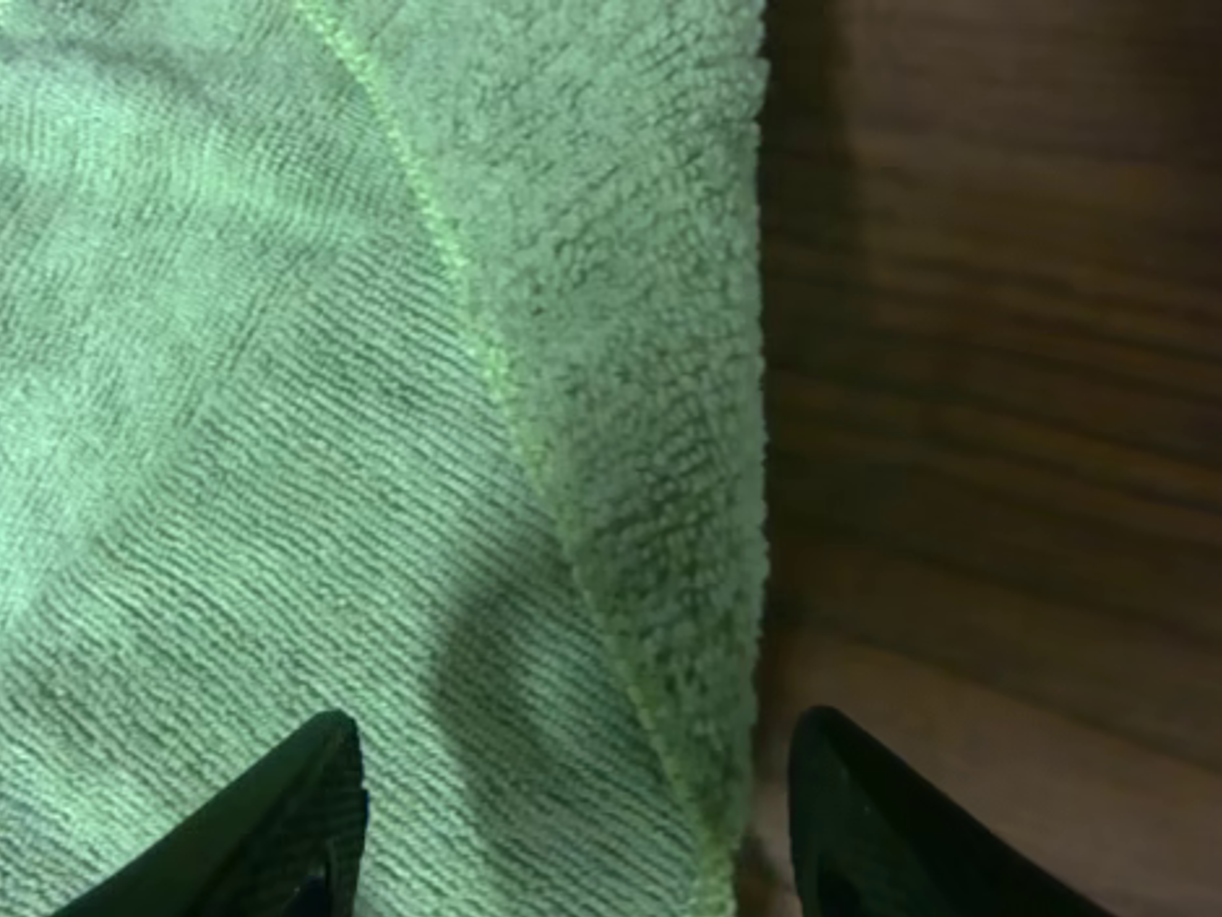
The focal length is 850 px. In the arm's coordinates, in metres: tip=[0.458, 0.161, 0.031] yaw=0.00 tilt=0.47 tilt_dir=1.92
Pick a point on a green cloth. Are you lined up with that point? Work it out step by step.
Green cloth: at (280, 446)
Where the gripper would land: (592, 720)
Gap right in the picture ≈ -0.050 m
Gap up in the picture ≈ 0.038 m
Picture right, in the arm's axes = (cos(yaw), sin(yaw)) = (cos(0.00), sin(0.00)) = (1.000, 0.000)
Picture up, in the arm's axes = (-sin(yaw), cos(yaw)) = (0.000, 1.000)
Move = gap right · picture right + gap up · picture up = -0.050 · (1.000, 0.000) + 0.038 · (0.000, 1.000) = (-0.050, 0.038) m
Target = tip + move = (0.458, 0.161) + (-0.050, 0.038) = (0.408, 0.199) m
Distance to move = √((-0.050)² + 0.038²) = 0.063 m
Lined up (within 0.02 m)? 0.063 ≥ 0.02, so no
